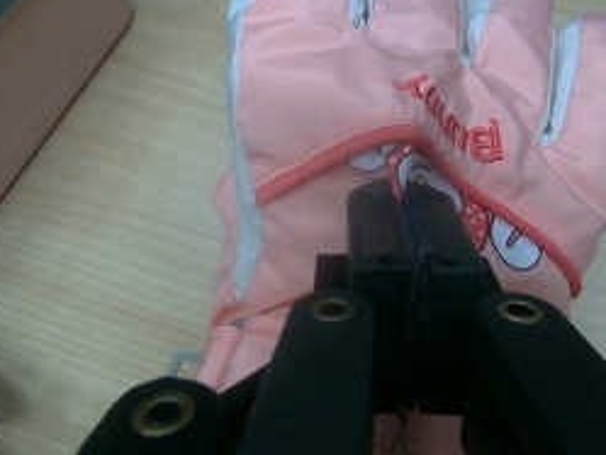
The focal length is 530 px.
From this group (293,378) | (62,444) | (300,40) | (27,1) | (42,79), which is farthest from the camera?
(42,79)

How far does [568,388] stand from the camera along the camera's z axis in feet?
0.182

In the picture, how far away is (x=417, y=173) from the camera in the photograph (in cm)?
11.4

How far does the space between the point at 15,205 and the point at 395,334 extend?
27.9 cm

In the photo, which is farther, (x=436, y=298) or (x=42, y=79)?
(x=42, y=79)

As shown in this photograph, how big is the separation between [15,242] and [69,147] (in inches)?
2.41

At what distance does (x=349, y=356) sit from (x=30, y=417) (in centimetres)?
23.1

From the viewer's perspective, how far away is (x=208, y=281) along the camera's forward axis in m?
0.261

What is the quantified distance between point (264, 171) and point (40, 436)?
195 mm

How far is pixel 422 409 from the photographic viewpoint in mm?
82

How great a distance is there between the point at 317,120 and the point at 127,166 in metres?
0.216

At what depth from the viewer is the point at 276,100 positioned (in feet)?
0.361

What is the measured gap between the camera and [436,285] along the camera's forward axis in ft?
0.248

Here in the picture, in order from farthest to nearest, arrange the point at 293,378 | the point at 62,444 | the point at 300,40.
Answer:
the point at 62,444 → the point at 300,40 → the point at 293,378

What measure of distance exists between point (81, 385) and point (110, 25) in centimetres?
21.6

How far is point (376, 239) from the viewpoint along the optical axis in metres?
0.084

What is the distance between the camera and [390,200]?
97 millimetres

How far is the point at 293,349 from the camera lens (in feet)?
0.214

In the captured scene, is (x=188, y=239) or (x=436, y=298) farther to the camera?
(x=188, y=239)

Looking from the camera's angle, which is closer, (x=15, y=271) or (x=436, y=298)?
(x=436, y=298)

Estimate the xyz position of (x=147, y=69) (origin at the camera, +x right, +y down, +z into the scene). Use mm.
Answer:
(-96, -99, 332)

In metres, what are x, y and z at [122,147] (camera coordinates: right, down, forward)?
(-0.102, -0.046, 0.307)

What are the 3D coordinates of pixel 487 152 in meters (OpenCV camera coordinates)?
(0.041, -0.017, 0.115)
